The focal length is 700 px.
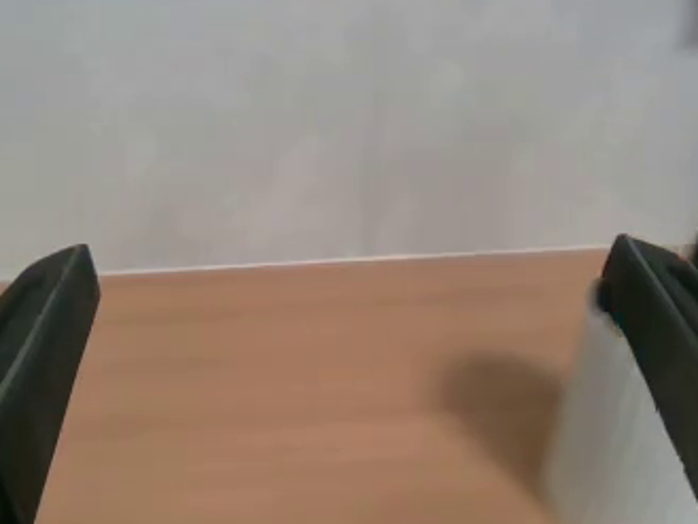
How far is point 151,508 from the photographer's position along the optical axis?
1.908ft

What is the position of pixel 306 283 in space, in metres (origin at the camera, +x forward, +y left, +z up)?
(0.949, 0.060, -0.029)

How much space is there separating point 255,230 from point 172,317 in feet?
0.630

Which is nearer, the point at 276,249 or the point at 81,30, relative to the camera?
the point at 81,30

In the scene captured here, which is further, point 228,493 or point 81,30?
point 81,30

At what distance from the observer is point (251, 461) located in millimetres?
640

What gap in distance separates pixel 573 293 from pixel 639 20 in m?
0.372

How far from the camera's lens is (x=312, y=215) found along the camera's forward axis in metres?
0.989

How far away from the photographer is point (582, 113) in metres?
1.000

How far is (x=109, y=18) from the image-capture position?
81.4cm

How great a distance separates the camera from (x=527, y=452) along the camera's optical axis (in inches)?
26.34

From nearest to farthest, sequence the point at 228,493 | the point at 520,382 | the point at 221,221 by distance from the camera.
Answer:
the point at 228,493 → the point at 520,382 → the point at 221,221

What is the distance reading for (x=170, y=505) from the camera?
23.04 inches

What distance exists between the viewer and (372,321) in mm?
867

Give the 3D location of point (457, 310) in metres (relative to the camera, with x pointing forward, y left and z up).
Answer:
(0.899, -0.137, -0.063)

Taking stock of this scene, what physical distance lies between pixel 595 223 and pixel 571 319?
0.831ft

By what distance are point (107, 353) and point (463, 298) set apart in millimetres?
462

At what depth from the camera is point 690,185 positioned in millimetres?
1095

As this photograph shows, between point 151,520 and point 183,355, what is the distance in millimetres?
242

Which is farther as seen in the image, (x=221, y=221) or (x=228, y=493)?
(x=221, y=221)

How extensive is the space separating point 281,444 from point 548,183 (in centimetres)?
59.5

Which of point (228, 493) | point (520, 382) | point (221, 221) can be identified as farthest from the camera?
point (221, 221)

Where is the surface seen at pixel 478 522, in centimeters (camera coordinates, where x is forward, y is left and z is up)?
(58.8, -11.0, -22.3)
